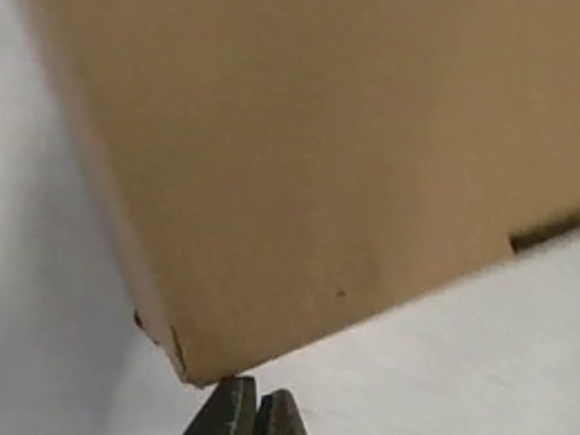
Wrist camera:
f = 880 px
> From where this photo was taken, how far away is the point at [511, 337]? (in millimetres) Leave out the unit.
225
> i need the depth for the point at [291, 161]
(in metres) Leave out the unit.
0.161
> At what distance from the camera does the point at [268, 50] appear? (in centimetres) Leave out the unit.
15.9
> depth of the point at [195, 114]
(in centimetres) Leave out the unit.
15.0
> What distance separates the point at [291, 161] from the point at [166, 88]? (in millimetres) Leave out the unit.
27
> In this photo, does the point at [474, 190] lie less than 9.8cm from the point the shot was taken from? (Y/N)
N
